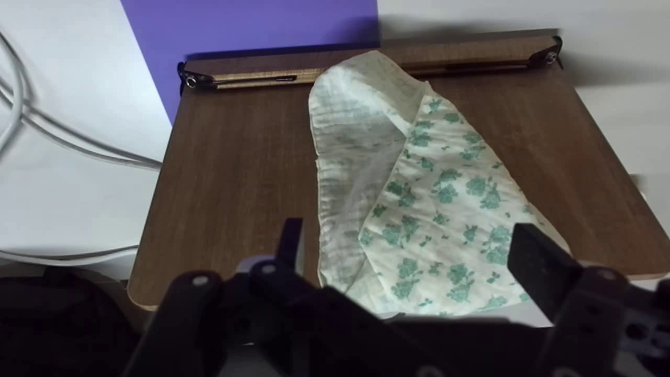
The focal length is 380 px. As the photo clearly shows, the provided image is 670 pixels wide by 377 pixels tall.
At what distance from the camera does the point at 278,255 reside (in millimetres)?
126

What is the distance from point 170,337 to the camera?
0.09 m

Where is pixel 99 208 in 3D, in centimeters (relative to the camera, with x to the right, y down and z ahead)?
(-32.4, 2.5, 52.4)

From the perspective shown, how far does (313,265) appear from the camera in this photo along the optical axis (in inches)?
11.08

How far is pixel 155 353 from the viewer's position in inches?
3.22

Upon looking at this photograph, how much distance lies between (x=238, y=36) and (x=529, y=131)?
1.010ft

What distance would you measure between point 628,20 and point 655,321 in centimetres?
44.1

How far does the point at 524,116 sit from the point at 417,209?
169mm

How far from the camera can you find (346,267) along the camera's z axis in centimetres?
26.9

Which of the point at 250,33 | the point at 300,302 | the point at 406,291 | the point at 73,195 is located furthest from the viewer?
the point at 73,195

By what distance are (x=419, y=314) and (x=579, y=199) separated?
0.523 feet

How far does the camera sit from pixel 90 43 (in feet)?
1.35

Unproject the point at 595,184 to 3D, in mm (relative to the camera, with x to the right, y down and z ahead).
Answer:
(210, -5, 312)

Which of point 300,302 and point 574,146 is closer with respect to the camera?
point 300,302

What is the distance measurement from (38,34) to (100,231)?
10.38 inches

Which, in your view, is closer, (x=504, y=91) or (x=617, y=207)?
(x=617, y=207)

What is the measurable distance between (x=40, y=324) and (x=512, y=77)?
66.3cm

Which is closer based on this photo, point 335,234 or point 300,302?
point 300,302

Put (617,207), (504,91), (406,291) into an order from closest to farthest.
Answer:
(406,291), (617,207), (504,91)

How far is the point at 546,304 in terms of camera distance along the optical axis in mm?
133

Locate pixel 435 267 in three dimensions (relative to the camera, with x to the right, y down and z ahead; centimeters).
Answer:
(6.8, 5.3, 26.5)

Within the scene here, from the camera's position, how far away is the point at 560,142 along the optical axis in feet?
1.12

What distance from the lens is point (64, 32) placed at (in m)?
0.40
